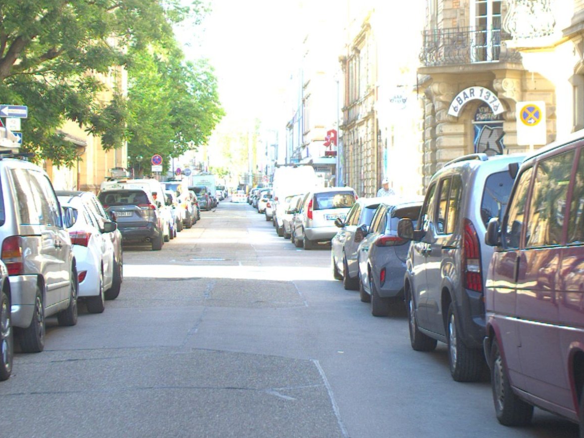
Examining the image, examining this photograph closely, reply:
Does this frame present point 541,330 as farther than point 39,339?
No

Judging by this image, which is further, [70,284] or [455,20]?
[455,20]

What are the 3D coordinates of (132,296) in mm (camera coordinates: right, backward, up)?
(-2220, -23905, -1074)

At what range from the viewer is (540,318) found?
9973mm

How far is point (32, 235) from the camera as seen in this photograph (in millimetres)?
15764

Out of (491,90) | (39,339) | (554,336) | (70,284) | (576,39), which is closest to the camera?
(554,336)

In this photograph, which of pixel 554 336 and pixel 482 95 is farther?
pixel 482 95

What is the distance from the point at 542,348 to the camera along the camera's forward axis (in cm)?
1009

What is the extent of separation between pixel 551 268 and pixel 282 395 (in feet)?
11.9

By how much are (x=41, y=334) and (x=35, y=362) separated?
0.89m

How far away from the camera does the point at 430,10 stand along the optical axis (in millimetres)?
55186

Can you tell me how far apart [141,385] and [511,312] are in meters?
3.27

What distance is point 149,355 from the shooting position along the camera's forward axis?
609 inches

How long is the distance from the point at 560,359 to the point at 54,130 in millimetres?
36259

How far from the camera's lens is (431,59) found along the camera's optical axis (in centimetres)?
5529

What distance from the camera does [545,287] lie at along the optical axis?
386 inches

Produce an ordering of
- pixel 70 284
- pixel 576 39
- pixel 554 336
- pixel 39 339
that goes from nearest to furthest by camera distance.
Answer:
pixel 554 336, pixel 39 339, pixel 70 284, pixel 576 39

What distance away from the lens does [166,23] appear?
47876 mm

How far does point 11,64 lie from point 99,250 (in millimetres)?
24834

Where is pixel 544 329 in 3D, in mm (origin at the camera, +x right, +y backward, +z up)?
(1436, -9791, -625)

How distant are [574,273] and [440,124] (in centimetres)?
4315

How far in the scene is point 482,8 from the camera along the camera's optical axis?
147 ft

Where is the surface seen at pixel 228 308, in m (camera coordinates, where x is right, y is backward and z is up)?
(-0.80, -21.42, -1.11)
